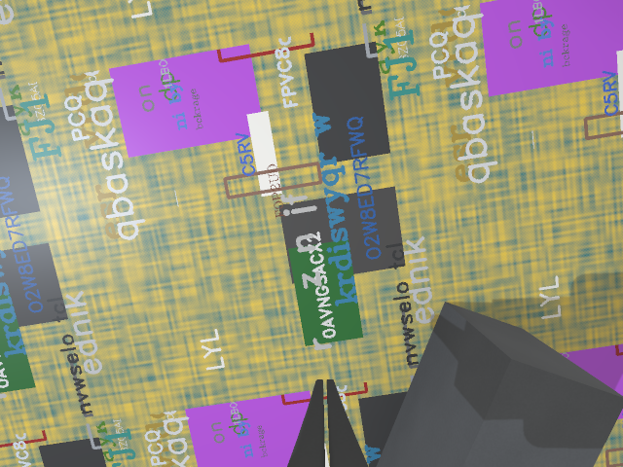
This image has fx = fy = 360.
Weighing the block located at (x=498, y=402) against the spot at (x=91, y=184) for camera distance, the nearer is the block located at (x=498, y=402).
The spot at (x=420, y=380) has a depth from the camera of 172 mm.
The spot at (x=550, y=305) is at a depth of 175 mm.
Of the spot at (x=492, y=12) and the spot at (x=67, y=385), the one with the larger depth is the spot at (x=67, y=385).
